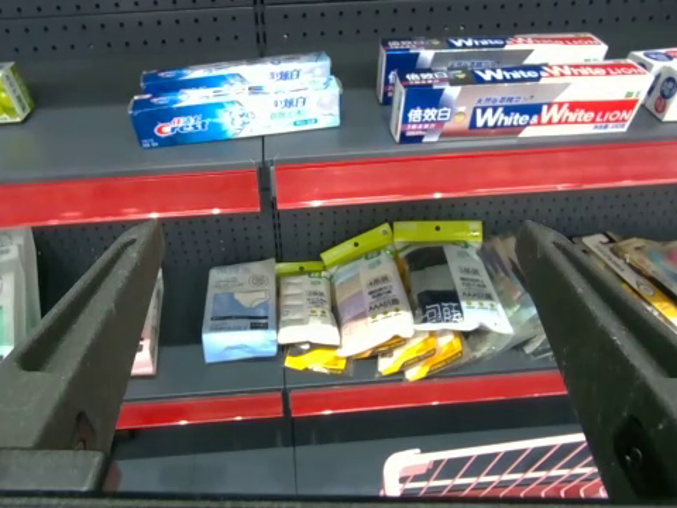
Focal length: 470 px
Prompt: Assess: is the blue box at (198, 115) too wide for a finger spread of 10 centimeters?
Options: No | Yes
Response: No

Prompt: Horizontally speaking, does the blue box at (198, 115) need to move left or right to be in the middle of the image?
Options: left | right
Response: right

